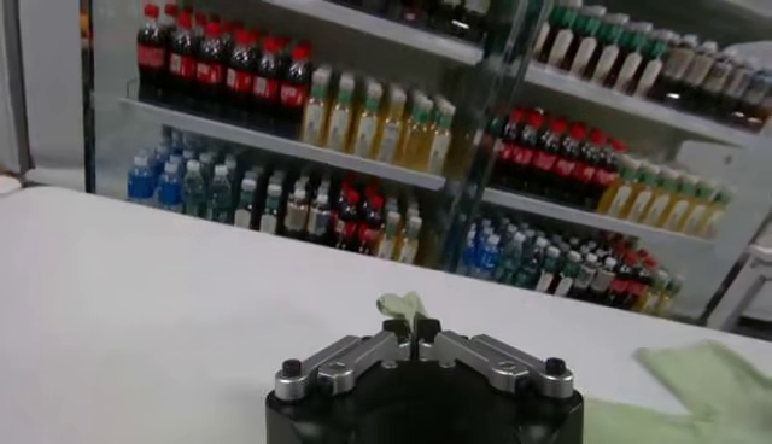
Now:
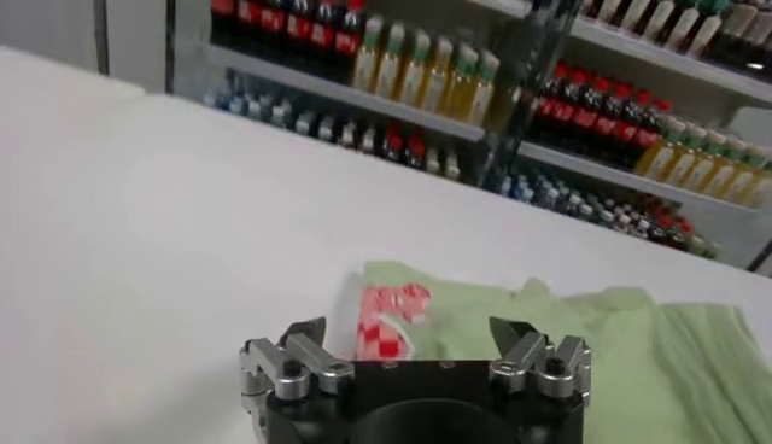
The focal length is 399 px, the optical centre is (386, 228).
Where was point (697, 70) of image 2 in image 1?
[644, 110]
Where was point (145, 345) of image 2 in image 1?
out of view
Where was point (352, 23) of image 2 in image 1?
[298, 74]
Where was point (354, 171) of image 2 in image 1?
[301, 271]
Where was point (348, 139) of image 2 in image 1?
[300, 195]
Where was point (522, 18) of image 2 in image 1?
[474, 65]
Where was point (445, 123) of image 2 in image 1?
[404, 174]
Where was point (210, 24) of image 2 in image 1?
[138, 80]
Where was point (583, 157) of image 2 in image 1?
[546, 200]
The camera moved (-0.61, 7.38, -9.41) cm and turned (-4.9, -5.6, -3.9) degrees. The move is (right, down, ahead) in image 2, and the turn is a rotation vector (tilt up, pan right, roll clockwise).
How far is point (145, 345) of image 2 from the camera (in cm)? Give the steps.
In image 1: out of view, so can't triangulate
Estimated depth ≈ 23.3 cm
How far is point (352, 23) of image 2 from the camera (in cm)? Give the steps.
In image 1: (298, 74)
Lens distortion: small
Corrected for the turn = (298, 74) rotated by (4.9, 5.6, 3.9) degrees = (348, 32)
Shift in y = 32 - 23 = 9 px, too small to triangulate
Estimated depth ≈ 112.2 cm
